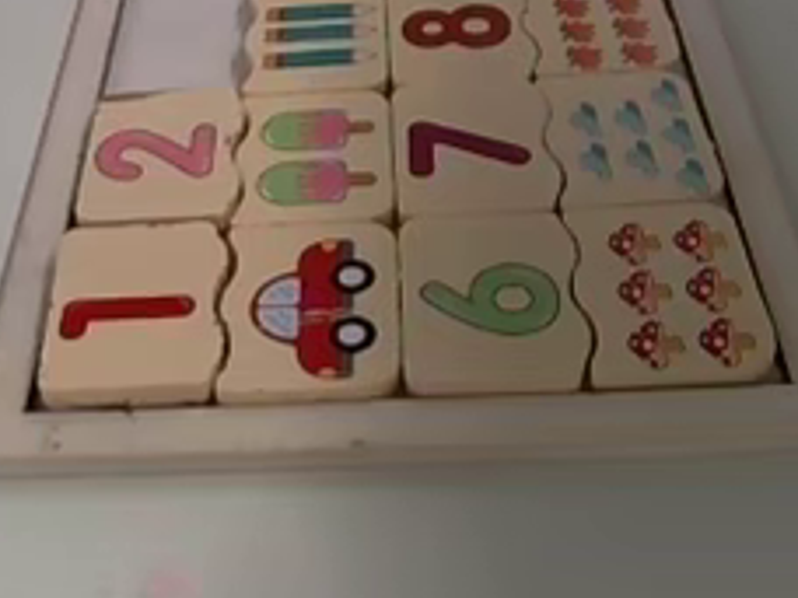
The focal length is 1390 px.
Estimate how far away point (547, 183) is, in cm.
23.5
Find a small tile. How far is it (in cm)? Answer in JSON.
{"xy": [309, 305], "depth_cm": 21.8}
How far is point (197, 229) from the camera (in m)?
0.23
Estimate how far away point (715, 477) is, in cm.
19.3
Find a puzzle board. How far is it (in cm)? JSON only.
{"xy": [404, 183], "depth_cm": 23.8}
